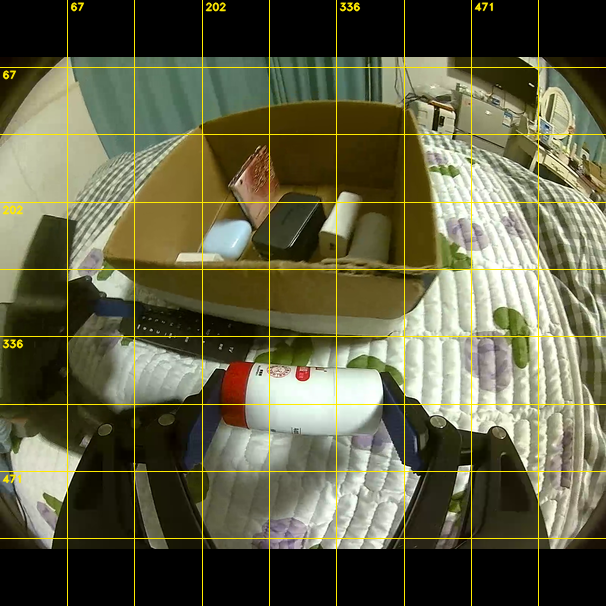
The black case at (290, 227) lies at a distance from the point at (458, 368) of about 17cm.
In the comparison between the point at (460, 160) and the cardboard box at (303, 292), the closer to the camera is the cardboard box at (303, 292).
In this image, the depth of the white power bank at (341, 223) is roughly 18cm.
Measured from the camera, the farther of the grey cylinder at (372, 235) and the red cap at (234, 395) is the grey cylinder.
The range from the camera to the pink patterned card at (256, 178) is 20cm.
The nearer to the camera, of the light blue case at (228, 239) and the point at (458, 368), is the point at (458, 368).
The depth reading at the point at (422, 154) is 11cm.
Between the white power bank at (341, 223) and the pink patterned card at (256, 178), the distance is 10cm.
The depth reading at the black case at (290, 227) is 18cm.
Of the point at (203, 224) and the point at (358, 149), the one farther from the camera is the point at (203, 224).
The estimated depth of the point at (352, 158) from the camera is 20cm.
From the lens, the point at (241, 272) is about 10cm away.
